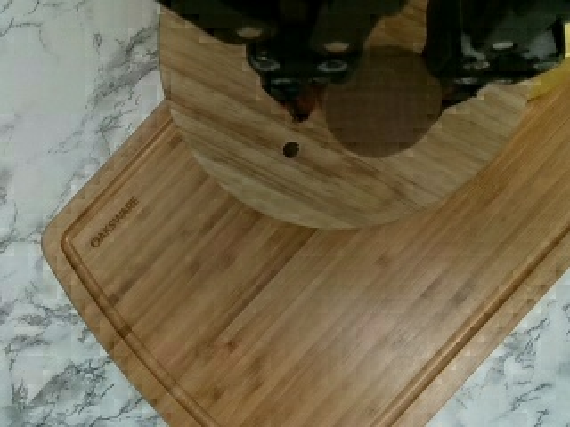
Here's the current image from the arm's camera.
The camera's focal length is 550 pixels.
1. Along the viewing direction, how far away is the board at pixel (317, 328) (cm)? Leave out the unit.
37.5
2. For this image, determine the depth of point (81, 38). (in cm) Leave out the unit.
46.2
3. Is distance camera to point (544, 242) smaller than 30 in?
Yes
